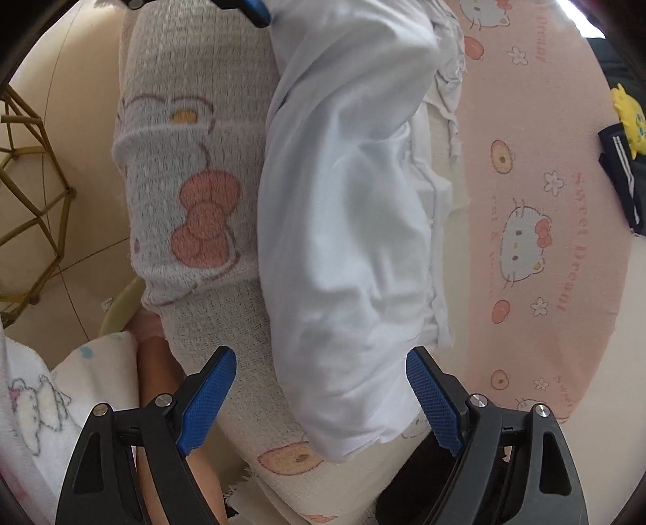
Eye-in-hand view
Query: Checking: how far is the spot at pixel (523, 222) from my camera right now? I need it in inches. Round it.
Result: around 15 inches
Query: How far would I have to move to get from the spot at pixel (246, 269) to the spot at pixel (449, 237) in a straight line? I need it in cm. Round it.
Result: around 24 centimeters
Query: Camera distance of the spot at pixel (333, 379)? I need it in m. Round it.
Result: around 0.11 meters
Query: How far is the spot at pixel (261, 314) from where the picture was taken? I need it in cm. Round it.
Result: around 14 centimeters
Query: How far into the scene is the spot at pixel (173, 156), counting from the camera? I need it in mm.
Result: around 93 millimeters
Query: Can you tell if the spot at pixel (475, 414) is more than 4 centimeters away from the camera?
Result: yes
